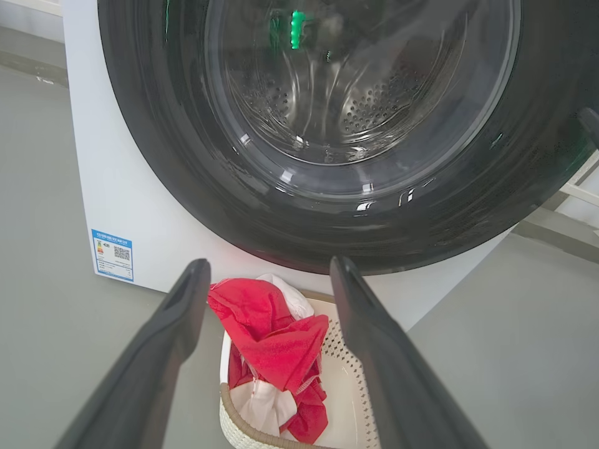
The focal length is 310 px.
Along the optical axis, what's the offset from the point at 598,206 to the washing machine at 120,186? Depth difference is -1026 millimetres.
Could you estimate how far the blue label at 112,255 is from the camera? 486 millimetres or so.
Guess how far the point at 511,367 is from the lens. Its depth is about 728 millimetres.
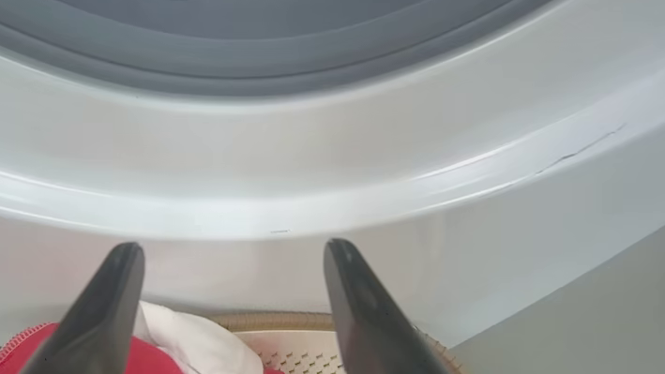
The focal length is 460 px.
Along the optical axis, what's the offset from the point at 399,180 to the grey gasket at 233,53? Depth difference is -70 millimetres.
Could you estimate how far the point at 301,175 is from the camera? 226 millimetres or so.
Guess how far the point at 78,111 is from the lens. Its depth is about 169 millimetres.
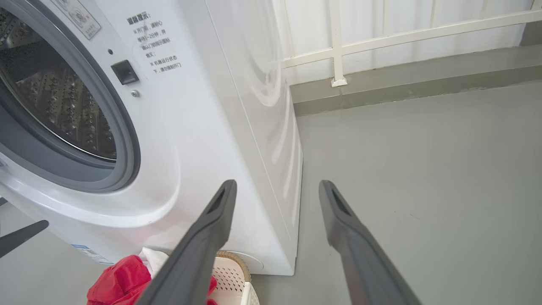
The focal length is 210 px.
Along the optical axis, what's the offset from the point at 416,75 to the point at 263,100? Depth difference is -560 millimetres.
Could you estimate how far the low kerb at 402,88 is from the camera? 862 millimetres or so.
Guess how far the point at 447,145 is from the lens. Its depth is about 618 millimetres.
